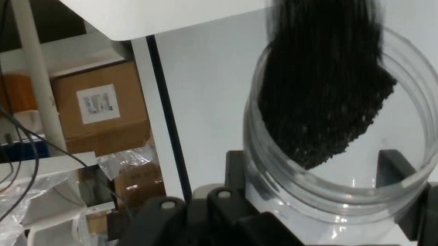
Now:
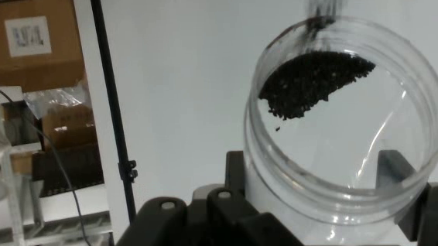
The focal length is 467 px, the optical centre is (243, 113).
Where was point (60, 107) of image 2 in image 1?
[131, 167]
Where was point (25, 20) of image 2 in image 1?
[95, 89]
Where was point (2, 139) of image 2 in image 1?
[78, 201]
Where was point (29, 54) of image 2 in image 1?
[100, 120]
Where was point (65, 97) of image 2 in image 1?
[134, 157]
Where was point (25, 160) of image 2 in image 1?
[101, 220]
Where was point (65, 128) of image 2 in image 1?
[136, 186]
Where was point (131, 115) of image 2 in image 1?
[196, 170]
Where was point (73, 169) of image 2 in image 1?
hidden
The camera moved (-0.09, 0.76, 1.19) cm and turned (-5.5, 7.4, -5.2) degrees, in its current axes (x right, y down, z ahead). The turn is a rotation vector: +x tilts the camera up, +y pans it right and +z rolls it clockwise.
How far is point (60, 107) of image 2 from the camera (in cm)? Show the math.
Match in image 1: (131, 167)
Lens distortion: small
With the camera's turn undone = (131, 167) rotated by (5.5, -7.4, 5.2) degrees = (63, 110)
Parallax in x = 63 - 60 = 3 px, too small to triangulate
Depth by eye ≈ 152.1 cm
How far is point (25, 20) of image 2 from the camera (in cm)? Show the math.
Match in image 1: (95, 89)
Lens distortion: small
With the camera's turn undone = (95, 89) rotated by (5.5, -7.4, 5.2) degrees = (28, 24)
Parallax in y = 24 - 20 = 4 px, too small to triangulate
Depth by eye ≈ 118.5 cm
